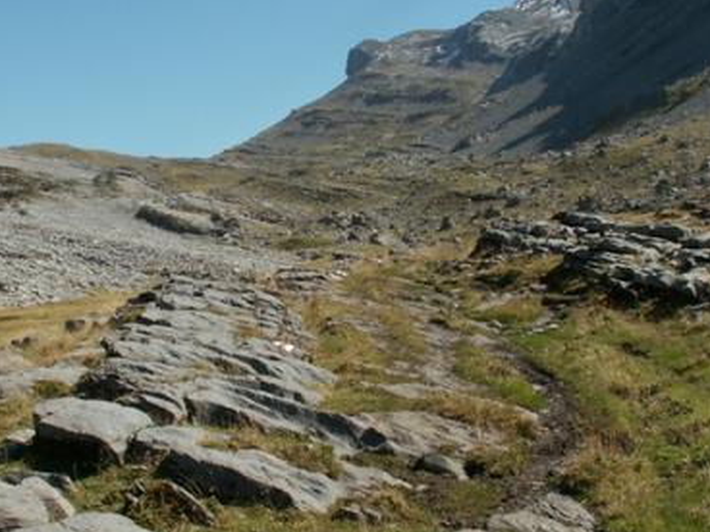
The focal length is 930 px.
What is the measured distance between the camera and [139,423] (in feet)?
63.7

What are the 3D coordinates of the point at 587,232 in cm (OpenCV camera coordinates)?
(1425, -210, 5790)

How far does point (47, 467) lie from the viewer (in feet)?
59.1

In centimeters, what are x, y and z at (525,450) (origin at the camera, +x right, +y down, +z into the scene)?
(393, 426, 2192)

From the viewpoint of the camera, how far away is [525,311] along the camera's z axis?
40.6 m

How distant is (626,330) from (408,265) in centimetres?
3346

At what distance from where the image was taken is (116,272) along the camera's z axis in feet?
242

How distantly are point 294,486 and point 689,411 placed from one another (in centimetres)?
1046

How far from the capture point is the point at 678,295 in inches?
1409

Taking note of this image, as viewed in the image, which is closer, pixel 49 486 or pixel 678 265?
pixel 49 486

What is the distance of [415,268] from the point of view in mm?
62904

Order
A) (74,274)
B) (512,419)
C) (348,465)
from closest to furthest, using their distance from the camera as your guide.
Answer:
(348,465), (512,419), (74,274)

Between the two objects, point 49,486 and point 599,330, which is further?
point 599,330

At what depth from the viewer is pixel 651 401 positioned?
2454cm

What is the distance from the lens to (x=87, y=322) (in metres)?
38.4

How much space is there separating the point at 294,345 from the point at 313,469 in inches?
515

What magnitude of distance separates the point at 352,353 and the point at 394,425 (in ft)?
30.4

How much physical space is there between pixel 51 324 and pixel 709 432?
31.9m

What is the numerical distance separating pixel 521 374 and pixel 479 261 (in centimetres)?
2834

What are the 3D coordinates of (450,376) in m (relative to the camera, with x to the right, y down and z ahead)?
(3.00, 3.50, 29.72)

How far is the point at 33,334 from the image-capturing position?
36.4 meters

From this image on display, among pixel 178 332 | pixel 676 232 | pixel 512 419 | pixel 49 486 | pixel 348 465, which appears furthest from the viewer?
pixel 676 232

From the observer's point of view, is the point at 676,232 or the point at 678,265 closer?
the point at 678,265
